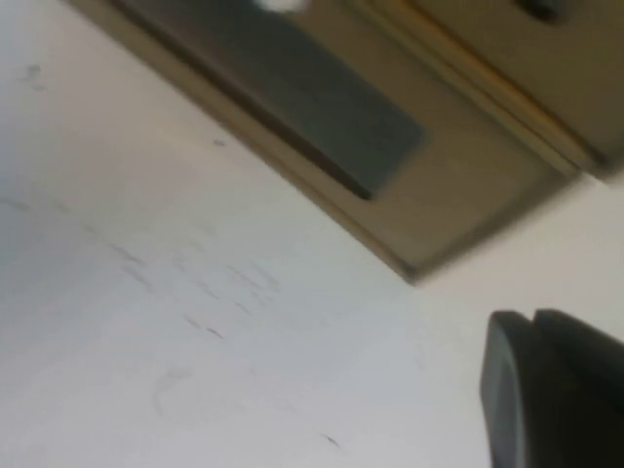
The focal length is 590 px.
Comparing the surface at column 377, row 130 with the surface at column 532, row 16, the object at greater depth is the surface at column 377, row 130.
Comparing the surface at column 32, row 124 with the surface at column 497, row 217, the object at greater depth is the surface at column 32, row 124.
The photo places the surface at column 247, row 240 at a depth of 0.330 m.
